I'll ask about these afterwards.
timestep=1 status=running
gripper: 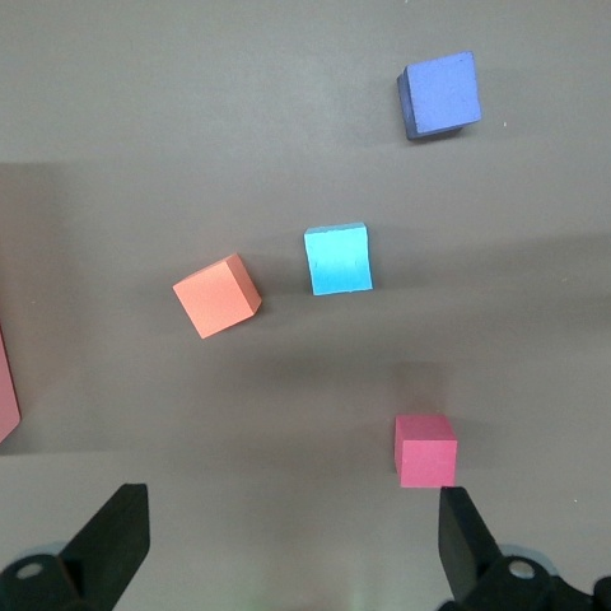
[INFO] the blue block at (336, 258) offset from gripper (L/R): right: 1.9cm
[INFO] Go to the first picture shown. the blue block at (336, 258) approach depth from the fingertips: 31.8cm
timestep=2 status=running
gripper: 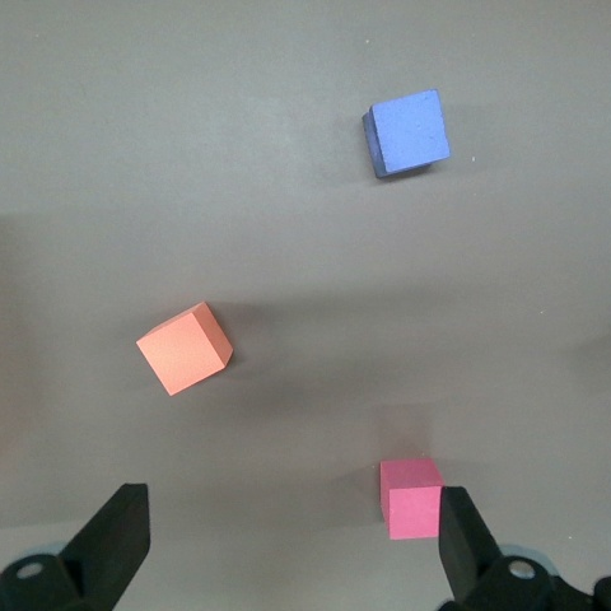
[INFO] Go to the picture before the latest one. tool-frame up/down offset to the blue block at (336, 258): up: 8.4cm
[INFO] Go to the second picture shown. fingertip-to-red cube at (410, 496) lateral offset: right: 9.5cm
